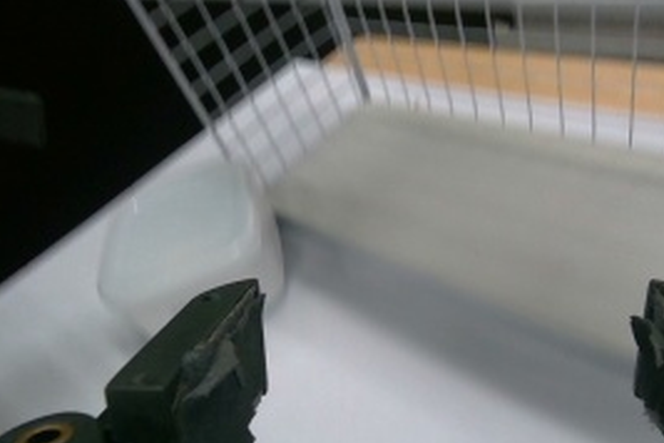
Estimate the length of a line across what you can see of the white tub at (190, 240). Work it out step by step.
Actual size ≈ 12.0 cm
Edge pixels: (100, 267), (272, 217)
Size in the image = sqrt((272 - 100)^2 + (267 - 217)^2) = 179 px
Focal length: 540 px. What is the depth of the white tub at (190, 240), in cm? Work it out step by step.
Depth = focal length * actual size / size in the image = 540 * 12.0 / 179 = 36.2 cm
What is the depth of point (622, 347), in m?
0.27
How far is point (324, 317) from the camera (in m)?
0.36
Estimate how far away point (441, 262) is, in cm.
34.6
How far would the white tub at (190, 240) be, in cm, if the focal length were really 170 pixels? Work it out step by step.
Depth = focal length * actual size / size in the image = 170 * 12.0 / 179 = 11.4 cm
